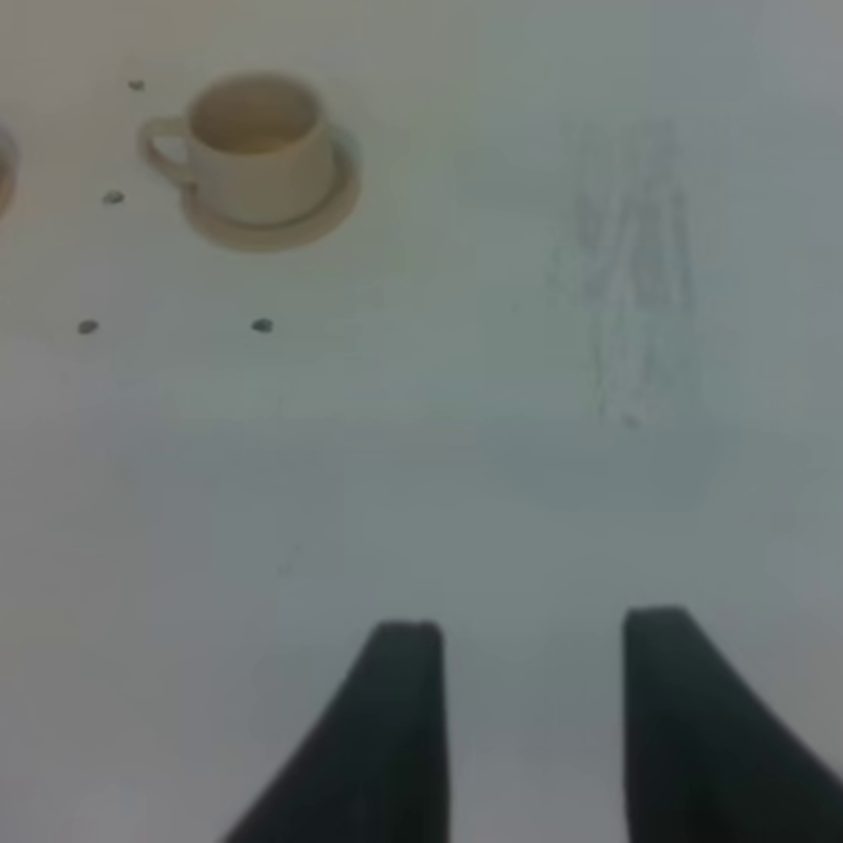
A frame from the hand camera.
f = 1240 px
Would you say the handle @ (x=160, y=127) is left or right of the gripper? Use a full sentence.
Aligning the TCP with the handle @ (x=160, y=127) requires a shift to the left.
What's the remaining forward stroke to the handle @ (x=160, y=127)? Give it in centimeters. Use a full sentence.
Depth-wise, along the approach, the handle @ (x=160, y=127) lies in front of the fingers by 40.9 cm.
